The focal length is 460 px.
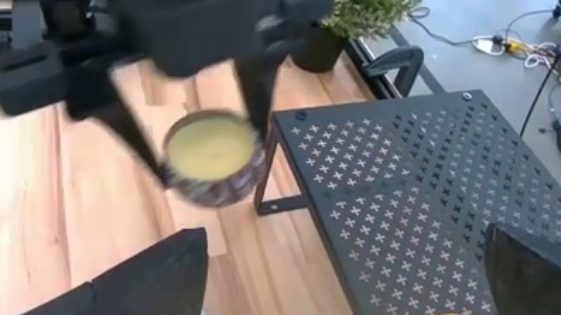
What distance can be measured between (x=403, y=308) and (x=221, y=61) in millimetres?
186

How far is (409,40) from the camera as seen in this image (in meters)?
2.287

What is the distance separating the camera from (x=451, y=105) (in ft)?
1.367

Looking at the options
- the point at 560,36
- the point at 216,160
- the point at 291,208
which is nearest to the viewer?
the point at 216,160

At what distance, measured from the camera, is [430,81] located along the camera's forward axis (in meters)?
2.087

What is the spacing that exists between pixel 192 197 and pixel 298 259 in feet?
0.628

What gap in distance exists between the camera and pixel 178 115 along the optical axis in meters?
0.538

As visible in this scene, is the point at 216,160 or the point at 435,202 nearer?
the point at 216,160

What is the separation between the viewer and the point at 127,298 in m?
0.068

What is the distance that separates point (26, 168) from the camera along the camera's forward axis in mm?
459

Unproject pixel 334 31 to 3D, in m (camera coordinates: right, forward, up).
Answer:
(0.068, 0.572, 0.157)

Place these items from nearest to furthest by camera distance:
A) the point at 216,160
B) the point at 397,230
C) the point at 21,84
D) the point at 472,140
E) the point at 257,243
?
1. the point at 21,84
2. the point at 216,160
3. the point at 397,230
4. the point at 472,140
5. the point at 257,243

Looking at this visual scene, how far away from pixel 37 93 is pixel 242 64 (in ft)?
0.363

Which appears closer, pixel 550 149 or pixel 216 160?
pixel 216 160

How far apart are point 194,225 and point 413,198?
0.216m

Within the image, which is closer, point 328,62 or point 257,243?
point 257,243

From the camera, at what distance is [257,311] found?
15.83 inches

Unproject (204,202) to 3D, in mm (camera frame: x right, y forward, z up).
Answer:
(-46, 282, -28)

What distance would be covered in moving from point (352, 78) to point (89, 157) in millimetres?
354

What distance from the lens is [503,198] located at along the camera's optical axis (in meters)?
0.356

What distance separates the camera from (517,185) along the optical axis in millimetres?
364

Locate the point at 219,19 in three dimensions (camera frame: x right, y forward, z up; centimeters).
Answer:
(-2.4, 18.9, 5.6)

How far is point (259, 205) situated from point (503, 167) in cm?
23.1
